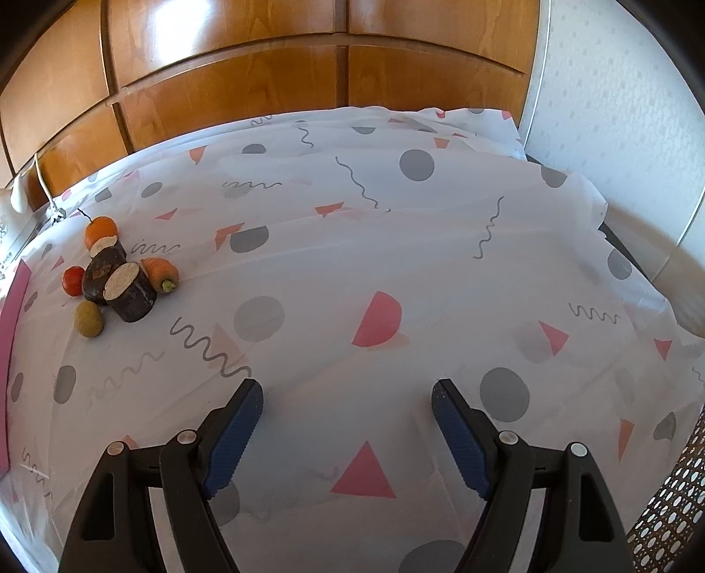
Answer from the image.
camera range to the surface at (325, 448) (mm): 104
nearer item, the surface at (291, 165) vs the surface at (452, 479): surface at (452, 479)
farther from camera (the surface at (395, 472) vs the surface at (424, 81)): surface at (424, 81)
farther from camera (the surface at (479, 153) vs the surface at (325, 477)): surface at (479, 153)
